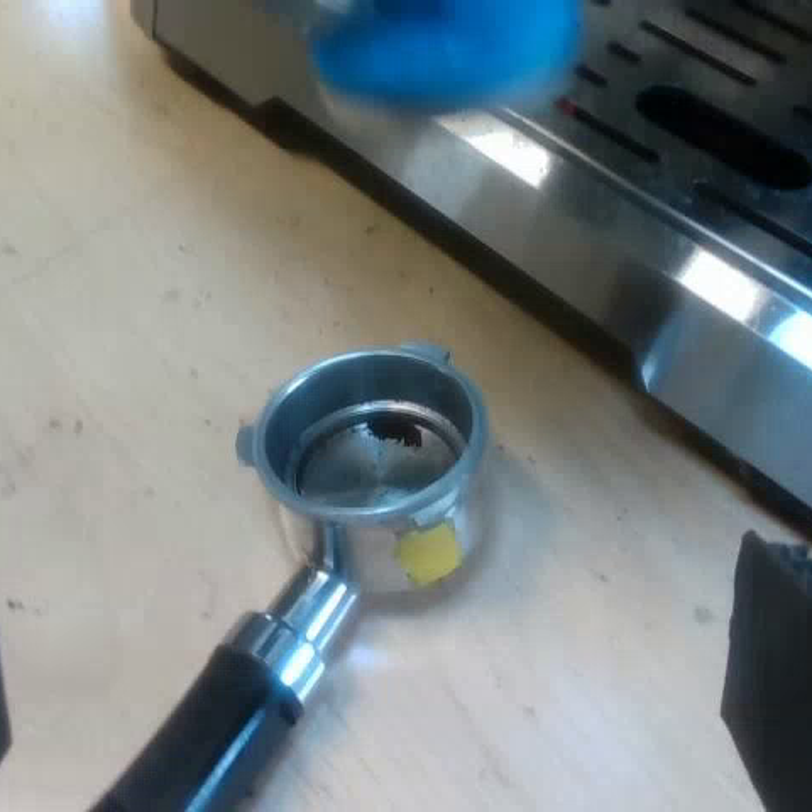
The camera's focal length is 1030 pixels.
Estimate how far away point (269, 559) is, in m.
0.27
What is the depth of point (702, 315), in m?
0.27
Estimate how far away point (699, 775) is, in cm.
24.1
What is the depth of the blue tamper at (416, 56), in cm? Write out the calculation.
Actual size: about 4.9 cm
Opposite edges: (312, 56), (576, 56)
Size in the image = 576 - 312 = 264 px
Depth = focal length * actual size / size in the image = 1030 * 4.9 / 264 = 19.1 cm
